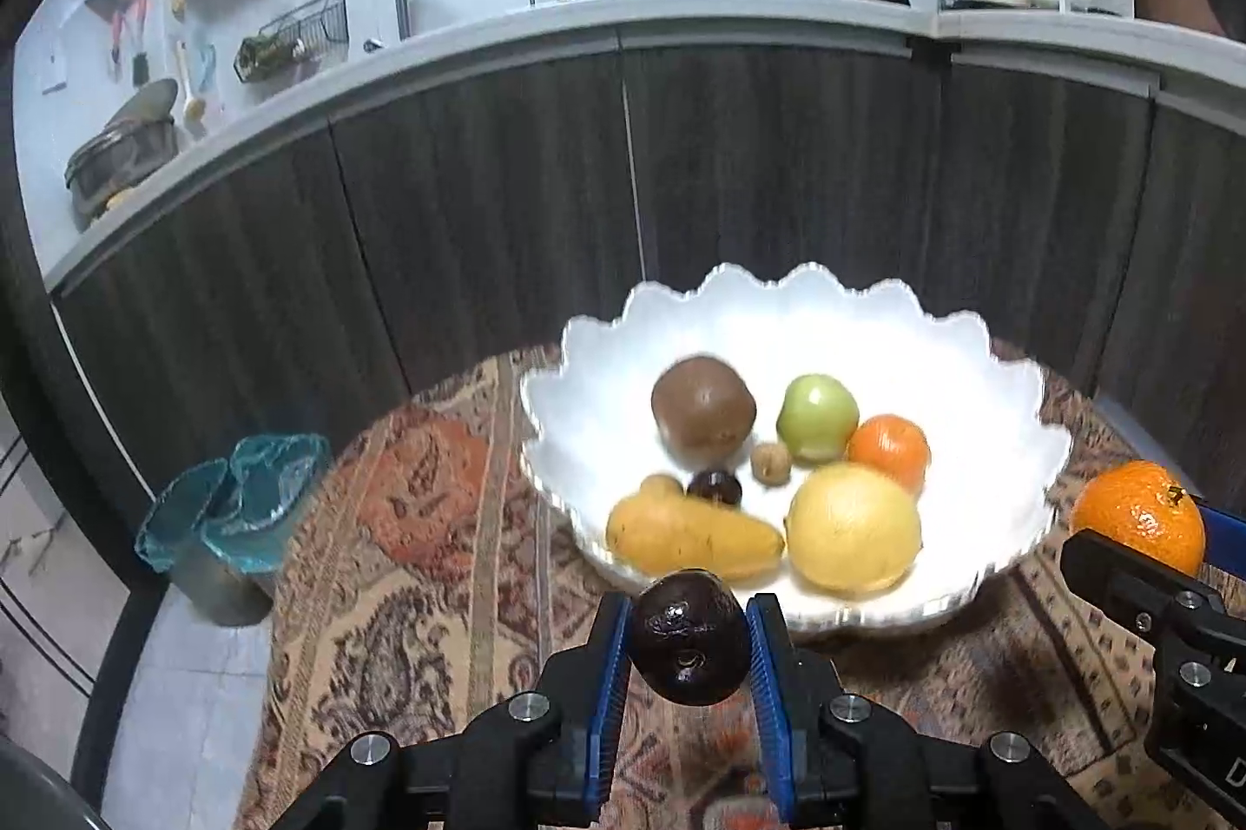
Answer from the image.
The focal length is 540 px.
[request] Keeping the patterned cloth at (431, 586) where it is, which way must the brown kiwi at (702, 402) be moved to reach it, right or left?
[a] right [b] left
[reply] b
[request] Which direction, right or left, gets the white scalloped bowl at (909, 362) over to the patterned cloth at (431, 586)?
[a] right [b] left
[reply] b
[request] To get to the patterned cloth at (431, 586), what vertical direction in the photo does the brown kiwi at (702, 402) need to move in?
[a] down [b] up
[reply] a
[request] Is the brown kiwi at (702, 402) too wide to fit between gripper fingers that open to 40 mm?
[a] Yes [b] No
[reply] a
